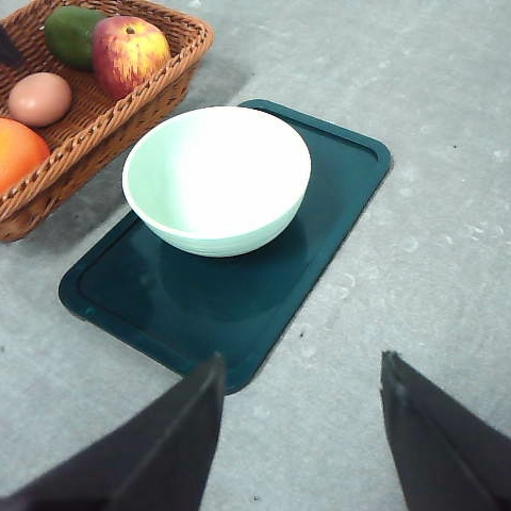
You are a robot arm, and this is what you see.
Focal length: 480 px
From the viewpoint of this photo, the egg located at 39,100 is 42 cm away.
The apple located at 129,47 is approximately 7 cm in width.
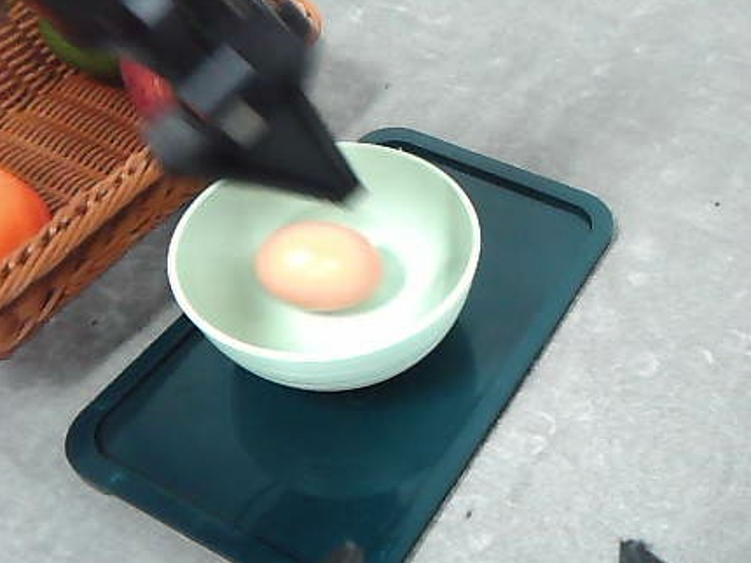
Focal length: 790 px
From the viewpoint of this photo, the egg located at 322,268 is 37 cm away.
The egg located at 322,268 is approximately 6 cm in width.
